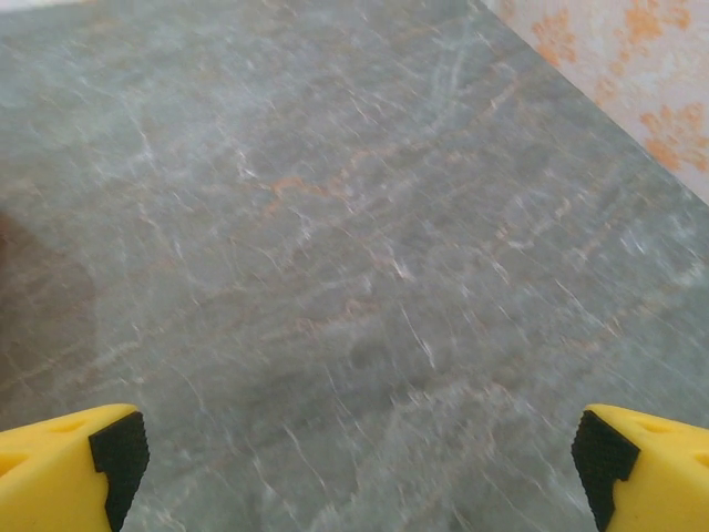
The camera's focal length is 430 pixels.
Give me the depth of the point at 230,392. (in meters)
0.167 meters, roughly.
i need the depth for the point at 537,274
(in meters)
It's about 0.200 meters away.
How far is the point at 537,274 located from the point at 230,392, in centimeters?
I'd say 14.4 centimeters.
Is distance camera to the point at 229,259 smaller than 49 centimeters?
Yep.
